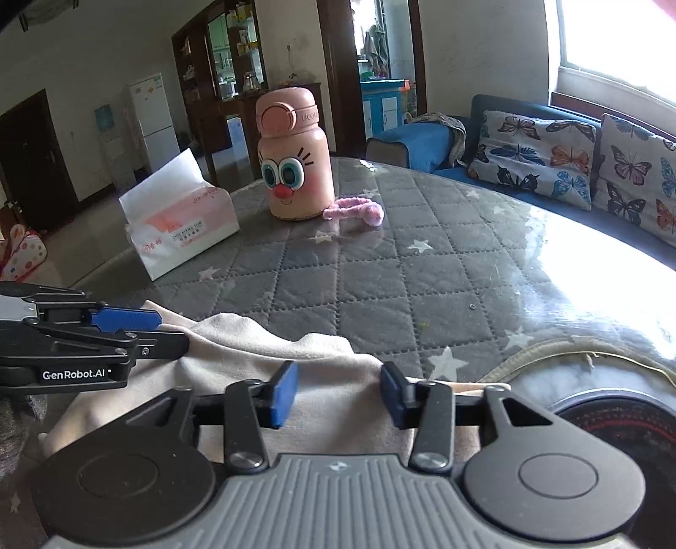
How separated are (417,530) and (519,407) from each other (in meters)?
0.053

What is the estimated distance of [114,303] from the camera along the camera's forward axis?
0.283m

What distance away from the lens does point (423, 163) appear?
3.976 feet

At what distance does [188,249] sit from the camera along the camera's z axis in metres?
0.318

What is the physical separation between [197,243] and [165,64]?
16.297 feet

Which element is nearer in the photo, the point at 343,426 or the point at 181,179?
the point at 343,426

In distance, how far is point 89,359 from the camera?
4.18 inches

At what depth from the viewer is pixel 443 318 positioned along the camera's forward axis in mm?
219

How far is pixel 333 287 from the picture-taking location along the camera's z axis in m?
0.260

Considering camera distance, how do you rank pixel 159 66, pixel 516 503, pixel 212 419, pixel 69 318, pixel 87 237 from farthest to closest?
pixel 159 66 > pixel 87 237 > pixel 69 318 > pixel 212 419 > pixel 516 503

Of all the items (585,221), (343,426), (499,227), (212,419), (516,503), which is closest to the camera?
(516,503)

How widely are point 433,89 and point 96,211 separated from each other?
13.789 ft

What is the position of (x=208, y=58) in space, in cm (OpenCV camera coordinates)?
(-177.1, -320.3, 312.4)

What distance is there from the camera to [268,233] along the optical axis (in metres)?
0.347

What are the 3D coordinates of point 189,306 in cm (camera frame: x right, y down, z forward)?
(-13.5, 1.2, 26.2)

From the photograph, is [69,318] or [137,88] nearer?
[69,318]

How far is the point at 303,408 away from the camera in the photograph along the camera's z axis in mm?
143

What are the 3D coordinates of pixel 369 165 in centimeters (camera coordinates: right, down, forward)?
(5.1, -21.3, 49.3)

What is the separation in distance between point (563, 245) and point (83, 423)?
45.2 cm

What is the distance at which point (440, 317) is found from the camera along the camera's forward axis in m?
0.221

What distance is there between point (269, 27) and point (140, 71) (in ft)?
8.207

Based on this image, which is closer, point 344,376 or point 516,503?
point 516,503

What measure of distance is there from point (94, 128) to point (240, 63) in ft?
7.675
